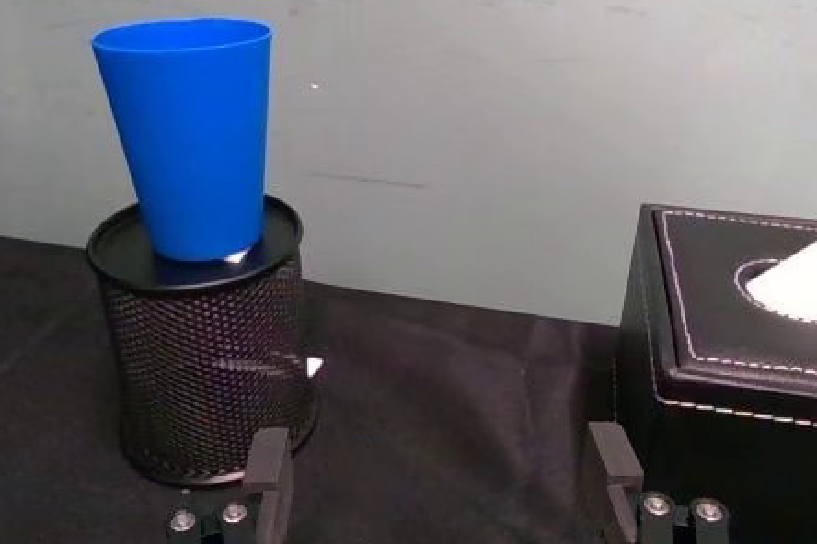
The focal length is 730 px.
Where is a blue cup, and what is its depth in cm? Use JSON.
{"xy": [188, 78], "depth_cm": 23.3}
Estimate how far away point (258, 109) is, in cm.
25.4
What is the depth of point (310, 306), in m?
0.41
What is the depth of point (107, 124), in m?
0.77
